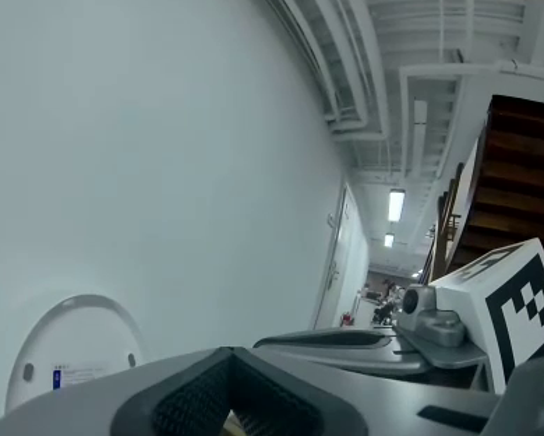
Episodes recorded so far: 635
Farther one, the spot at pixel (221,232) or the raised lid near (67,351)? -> spot at pixel (221,232)
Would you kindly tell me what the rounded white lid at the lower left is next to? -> The rounded white lid is next to the large pale wall.
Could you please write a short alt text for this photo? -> A wide-angle view from a gripper shows a plain pale wall, a corridor with exposed ceiling pipes, and a black-and-white patterned marker.
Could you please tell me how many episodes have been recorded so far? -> 635 episodes
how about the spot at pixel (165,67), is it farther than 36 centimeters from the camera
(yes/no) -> Yes
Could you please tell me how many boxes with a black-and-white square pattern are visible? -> There is one box with a black-and-white square pattern.
